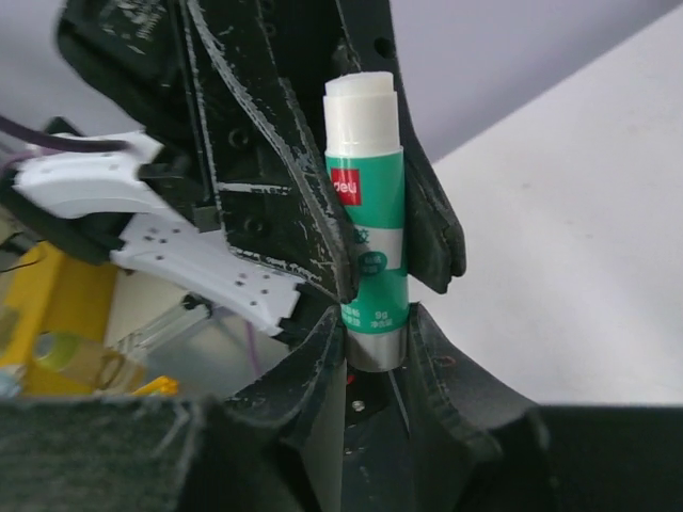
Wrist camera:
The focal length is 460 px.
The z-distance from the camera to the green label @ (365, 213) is 114 millimetres.
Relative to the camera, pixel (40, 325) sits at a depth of 2427 millimetres.
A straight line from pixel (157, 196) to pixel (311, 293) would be 254 millimetres long.
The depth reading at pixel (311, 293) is 555 millimetres.
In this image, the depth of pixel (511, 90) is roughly 768 millimetres.
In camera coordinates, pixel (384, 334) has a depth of 125 millimetres.
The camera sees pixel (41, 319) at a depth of 2460 millimetres.
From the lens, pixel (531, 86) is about 769 millimetres away.
